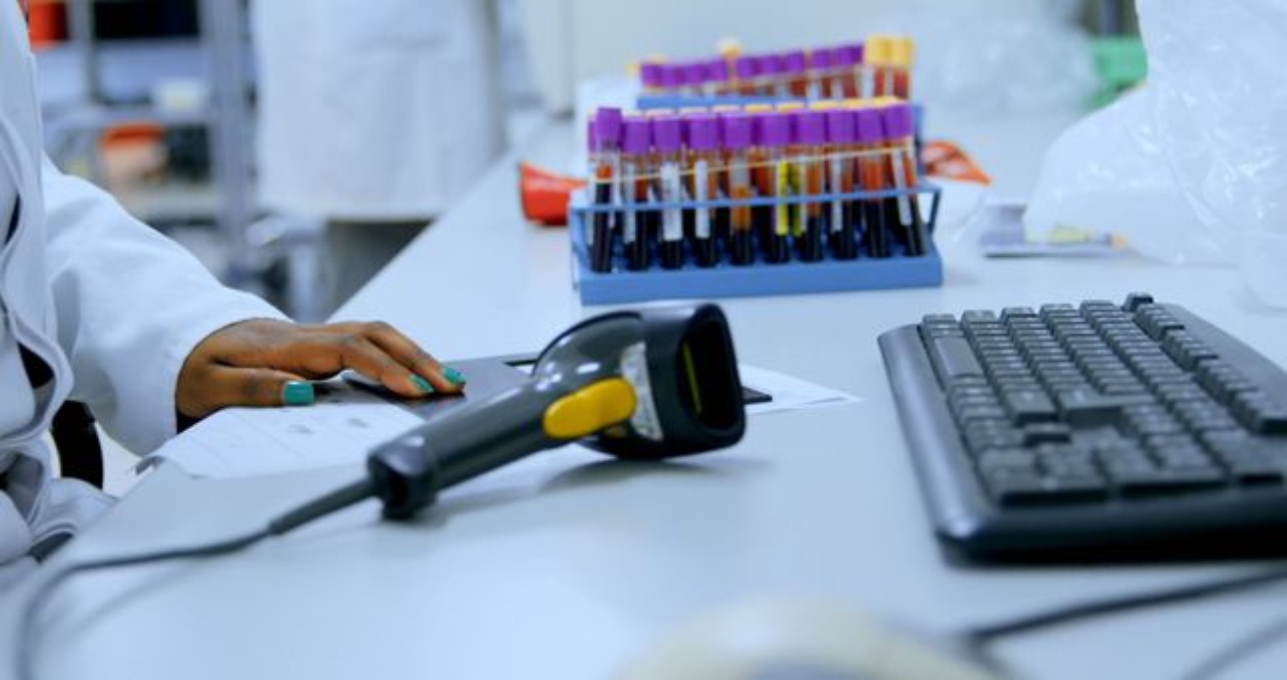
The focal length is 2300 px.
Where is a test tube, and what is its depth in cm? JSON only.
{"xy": [604, 184], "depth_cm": 133.8}
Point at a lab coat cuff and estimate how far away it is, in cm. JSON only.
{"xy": [190, 345], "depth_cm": 118.3}
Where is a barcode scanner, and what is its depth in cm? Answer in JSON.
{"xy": [582, 405], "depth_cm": 96.4}
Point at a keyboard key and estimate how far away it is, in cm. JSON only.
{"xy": [1044, 489], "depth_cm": 84.7}
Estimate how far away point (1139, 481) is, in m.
0.847
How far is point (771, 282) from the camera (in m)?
1.348
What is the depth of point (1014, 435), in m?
0.904
